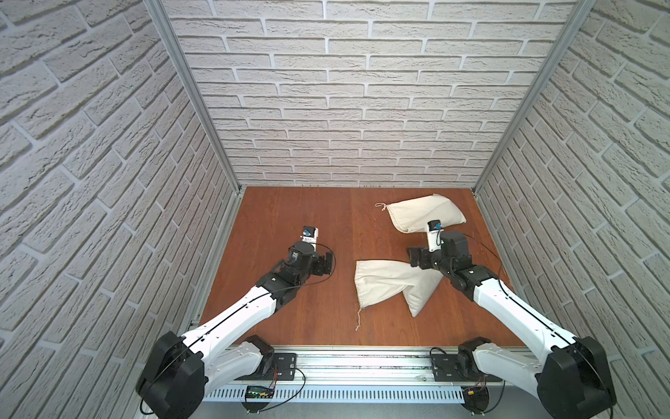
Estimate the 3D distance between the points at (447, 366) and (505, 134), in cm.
88.9
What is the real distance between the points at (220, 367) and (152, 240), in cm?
42.9
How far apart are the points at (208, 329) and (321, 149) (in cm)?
81.6
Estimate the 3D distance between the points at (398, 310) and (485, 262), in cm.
41.4
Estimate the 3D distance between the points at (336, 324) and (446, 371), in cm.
35.5
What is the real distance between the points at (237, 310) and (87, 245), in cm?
35.3
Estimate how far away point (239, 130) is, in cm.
102.7
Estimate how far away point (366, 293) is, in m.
0.869
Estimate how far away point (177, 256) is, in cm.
83.2
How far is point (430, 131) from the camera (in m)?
1.035
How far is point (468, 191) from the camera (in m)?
1.239
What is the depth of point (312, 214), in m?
1.129
